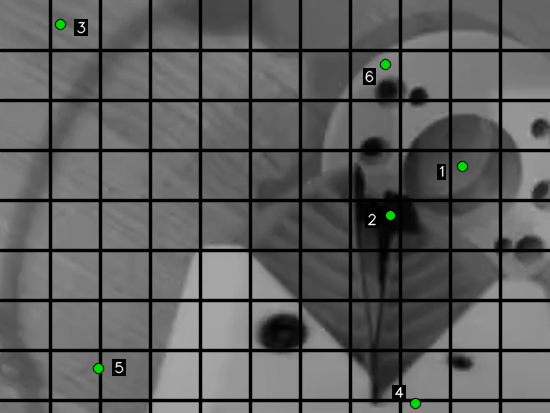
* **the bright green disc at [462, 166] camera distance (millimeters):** 218
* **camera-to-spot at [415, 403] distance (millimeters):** 124
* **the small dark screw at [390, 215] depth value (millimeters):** 188
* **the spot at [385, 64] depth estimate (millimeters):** 202
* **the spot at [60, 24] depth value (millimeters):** 216
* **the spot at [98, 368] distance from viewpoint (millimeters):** 245
